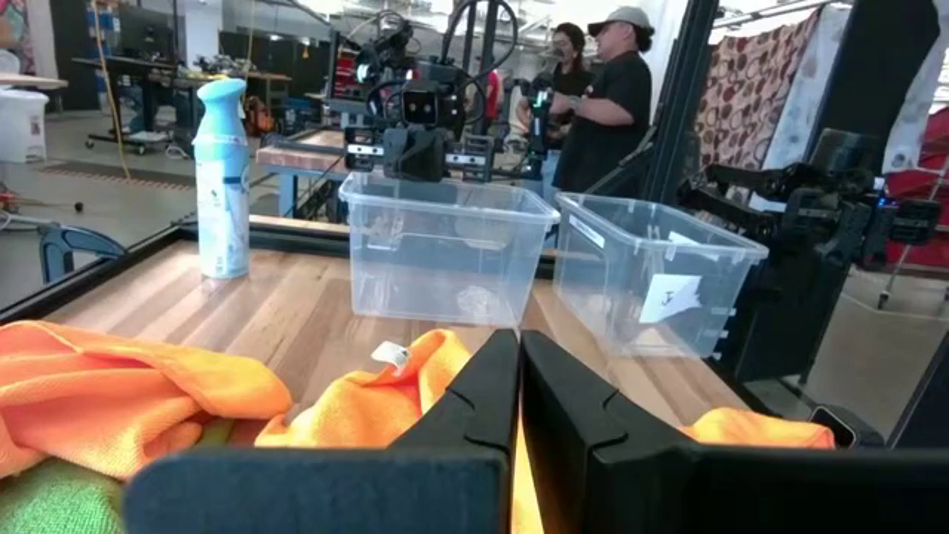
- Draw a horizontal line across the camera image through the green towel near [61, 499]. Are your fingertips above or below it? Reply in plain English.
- In the camera image, the fingertips are above the green towel near [61, 499].
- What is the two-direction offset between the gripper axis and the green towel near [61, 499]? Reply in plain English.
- Aligning the claw with the green towel near [61, 499] in the gripper's frame takes 22.8 cm to the left and 14.1 cm down.
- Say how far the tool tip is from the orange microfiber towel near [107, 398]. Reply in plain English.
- Approximately 30.8 cm.
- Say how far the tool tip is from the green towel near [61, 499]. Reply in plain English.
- Approximately 28.5 cm.
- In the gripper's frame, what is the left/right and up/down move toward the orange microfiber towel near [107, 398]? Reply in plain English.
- Go 24.0 cm to the left and 11.9 cm down.
